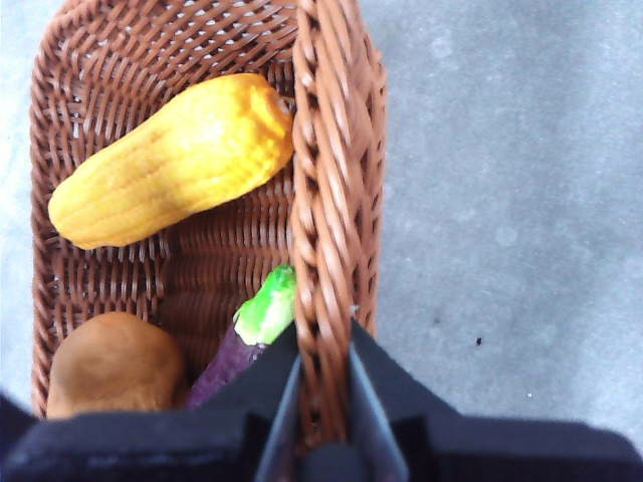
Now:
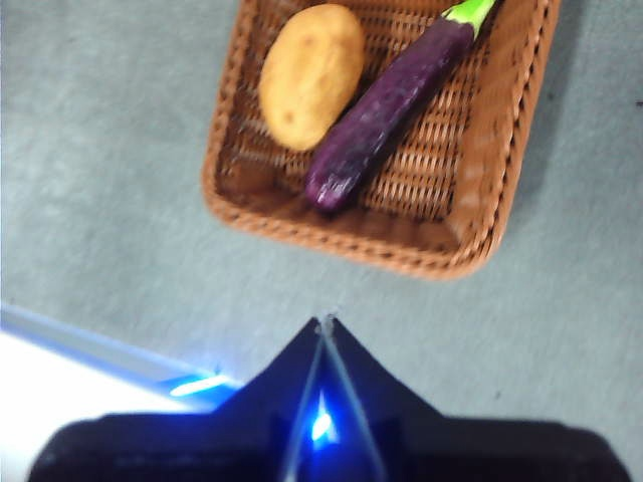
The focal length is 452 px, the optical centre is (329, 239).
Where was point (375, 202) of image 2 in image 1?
out of view
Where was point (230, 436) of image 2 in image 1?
on the gripper
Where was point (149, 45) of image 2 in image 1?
hidden
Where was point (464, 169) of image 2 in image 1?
out of view
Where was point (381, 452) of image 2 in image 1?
on the gripper
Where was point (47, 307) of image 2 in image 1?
out of view
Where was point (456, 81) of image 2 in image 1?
out of view
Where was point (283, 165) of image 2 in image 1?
out of view
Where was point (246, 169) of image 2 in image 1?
out of view
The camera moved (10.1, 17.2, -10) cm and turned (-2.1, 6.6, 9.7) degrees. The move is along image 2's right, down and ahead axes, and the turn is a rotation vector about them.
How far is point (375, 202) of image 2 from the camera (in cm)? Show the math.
In image 1: out of view, so can't triangulate
Depth by eye ~ 32.2 cm
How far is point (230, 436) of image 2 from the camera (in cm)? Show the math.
In image 1: it moves with the camera, so can't triangulate
Depth by eye ~ 5.5 cm
